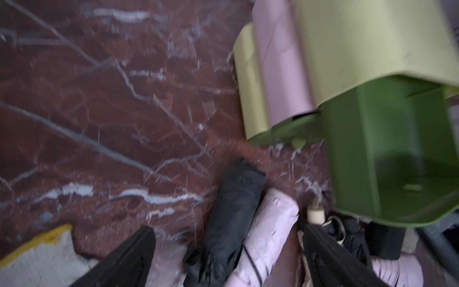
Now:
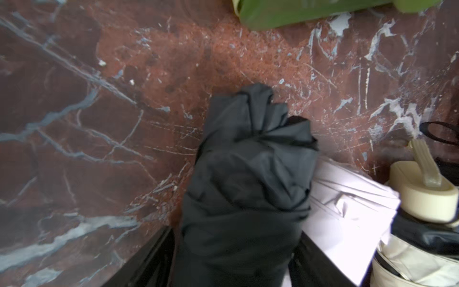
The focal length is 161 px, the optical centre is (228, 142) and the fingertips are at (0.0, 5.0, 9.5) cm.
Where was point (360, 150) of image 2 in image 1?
[292, 196]
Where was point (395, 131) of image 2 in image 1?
[308, 192]
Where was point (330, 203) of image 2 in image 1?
[273, 200]
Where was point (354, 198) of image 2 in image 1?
[280, 199]
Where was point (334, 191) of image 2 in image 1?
[274, 196]
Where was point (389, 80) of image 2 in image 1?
[302, 169]
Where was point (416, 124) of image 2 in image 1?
[319, 191]
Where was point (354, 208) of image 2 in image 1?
[280, 202]
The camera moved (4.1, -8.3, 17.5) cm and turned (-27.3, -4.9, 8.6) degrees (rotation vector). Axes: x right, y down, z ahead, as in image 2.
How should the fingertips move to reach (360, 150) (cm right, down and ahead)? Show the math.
Match in image 1: (292, 196)
Lens distortion: small
With the camera's turn undone = (292, 196) rotated by (27.3, 4.9, -8.6) degrees = (308, 107)
Disparity in x = 308 - 360 = -52 px
Pixels from centre = 308 - 228 = 80 px
Depth = (focal length * move right - pixels from centre * move ahead) / disparity = (161 * 4.1 - 80 * 17.5) / (-52) = (660.1 - 1400) / (-52) = -739.9 / (-52) = 14.2 cm
Right of the camera = (x - centre x) * depth / focal length = (360 - 228) * 14.2 / 161 = 11.6 cm
Down from the camera = (y - centre y) * depth / focal length = (150 - 142) * 14.2 / 161 = 0.7 cm
From the fingertips = (right, down, depth) - fingertips = (11.6, 0.7, 14.2) - (0.0, 5.0, 9.5) = (11.6, -4.3, 4.7) cm
Between the fingers? no
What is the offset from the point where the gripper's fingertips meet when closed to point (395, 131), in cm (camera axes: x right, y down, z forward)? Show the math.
Match in image 1: (308, 192)
Lens distortion: small
With the camera's turn undone = (308, 192) rotated by (27.3, 4.9, -8.6) degrees = (326, 100)
Disparity in x = 326 - 395 = -69 px
Pixels from centre = 326 - 228 = 98 px
Depth = (focal length * move right - pixels from centre * move ahead) / disparity = (161 * 4.1 - 98 * 17.5) / (-69) = (660.1 - 1715) / (-69) = -1054.9 / (-69) = 15.3 cm
Right of the camera = (x - centre x) * depth / focal length = (395 - 228) * 15.3 / 161 = 15.9 cm
Down from the camera = (y - centre y) * depth / focal length = (131 - 142) * 15.3 / 161 = -1.0 cm
From the fingertips = (right, down, depth) - fingertips = (15.9, -1.0, 15.3) - (0.0, 5.0, 9.5) = (15.9, -6.0, 5.8) cm
Between the fingers? no
